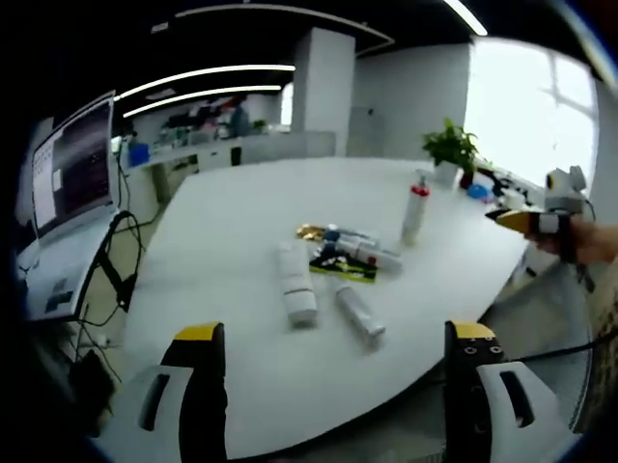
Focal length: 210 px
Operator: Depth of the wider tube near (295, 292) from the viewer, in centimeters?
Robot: That's 26.8 cm.
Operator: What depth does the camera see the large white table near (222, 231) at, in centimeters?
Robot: Close to 43.7 cm.
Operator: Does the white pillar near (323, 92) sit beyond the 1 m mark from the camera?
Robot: yes
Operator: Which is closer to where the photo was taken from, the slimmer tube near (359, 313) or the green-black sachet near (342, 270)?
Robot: The slimmer tube is nearer the lens.
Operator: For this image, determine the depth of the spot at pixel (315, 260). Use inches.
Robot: About 14.6 in from the camera.
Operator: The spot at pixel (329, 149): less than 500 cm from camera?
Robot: yes
